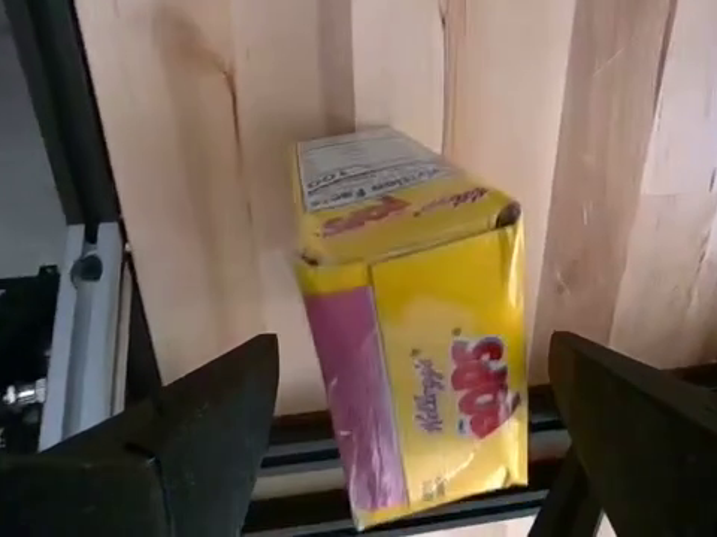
**Question:** To point directly at the yellow cereal box seen at (410, 321), which way does the arm need to shift in the wrist camera view, upward or downward? Reply in plain English.
**Answer:** The answer is up.

